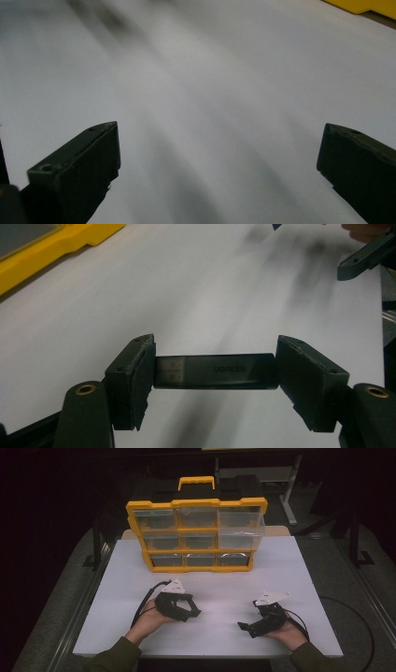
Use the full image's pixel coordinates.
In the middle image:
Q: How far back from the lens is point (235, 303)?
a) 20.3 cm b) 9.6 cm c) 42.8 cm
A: a) 20.3 cm
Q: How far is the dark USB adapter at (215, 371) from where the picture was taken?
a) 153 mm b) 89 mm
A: b) 89 mm
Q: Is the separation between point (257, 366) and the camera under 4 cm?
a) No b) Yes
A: a) No
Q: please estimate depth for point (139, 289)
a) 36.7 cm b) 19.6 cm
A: b) 19.6 cm
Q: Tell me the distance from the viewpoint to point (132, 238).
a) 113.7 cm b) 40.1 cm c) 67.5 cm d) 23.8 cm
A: d) 23.8 cm
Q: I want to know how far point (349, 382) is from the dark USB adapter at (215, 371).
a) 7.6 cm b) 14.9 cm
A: b) 14.9 cm
